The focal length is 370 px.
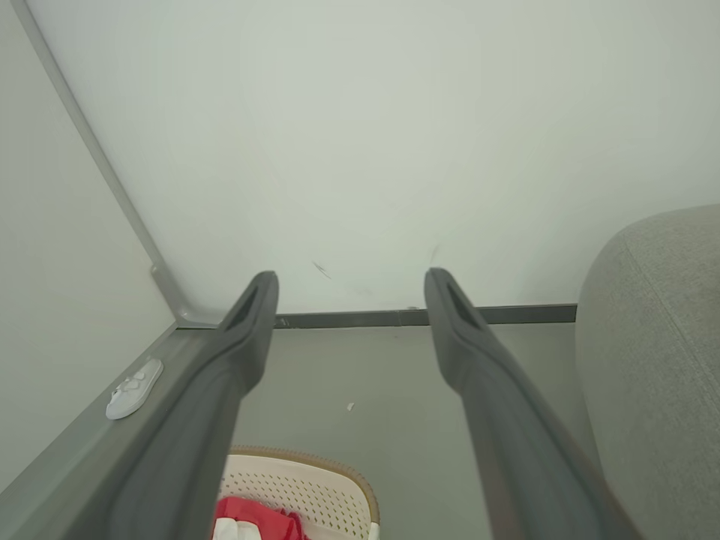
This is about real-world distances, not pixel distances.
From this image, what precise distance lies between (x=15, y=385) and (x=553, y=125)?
3.429ft

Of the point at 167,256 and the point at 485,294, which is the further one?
the point at 167,256

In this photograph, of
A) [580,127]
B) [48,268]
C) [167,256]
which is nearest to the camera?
[580,127]

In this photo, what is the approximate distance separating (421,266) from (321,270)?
9.03 inches

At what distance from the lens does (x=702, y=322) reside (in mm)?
296

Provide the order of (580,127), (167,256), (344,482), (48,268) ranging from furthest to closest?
1. (167,256)
2. (48,268)
3. (580,127)
4. (344,482)

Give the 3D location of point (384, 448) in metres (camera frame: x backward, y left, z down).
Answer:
(-0.642, -0.042, 0.307)

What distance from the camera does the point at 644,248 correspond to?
0.397 meters

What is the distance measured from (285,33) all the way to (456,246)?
48.8 cm

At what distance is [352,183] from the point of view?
2.373 ft

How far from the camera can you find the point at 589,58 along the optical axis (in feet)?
1.734

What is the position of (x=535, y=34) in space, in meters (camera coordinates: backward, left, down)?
(-0.527, -0.246, -0.329)

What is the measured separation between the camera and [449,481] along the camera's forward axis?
573 mm

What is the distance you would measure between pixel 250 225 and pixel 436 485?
62.6 cm

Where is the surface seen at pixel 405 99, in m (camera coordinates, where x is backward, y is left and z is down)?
(-0.616, -0.075, -0.281)

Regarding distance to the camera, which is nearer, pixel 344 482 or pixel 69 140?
pixel 344 482

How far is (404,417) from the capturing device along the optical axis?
687 mm

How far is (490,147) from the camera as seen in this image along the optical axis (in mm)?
629

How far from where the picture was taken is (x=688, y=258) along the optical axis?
1.152ft

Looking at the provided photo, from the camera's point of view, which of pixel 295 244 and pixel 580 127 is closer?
pixel 580 127

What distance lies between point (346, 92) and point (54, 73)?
63.7 cm

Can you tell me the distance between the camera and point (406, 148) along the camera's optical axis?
2.170ft

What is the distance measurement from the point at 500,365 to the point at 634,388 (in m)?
0.344
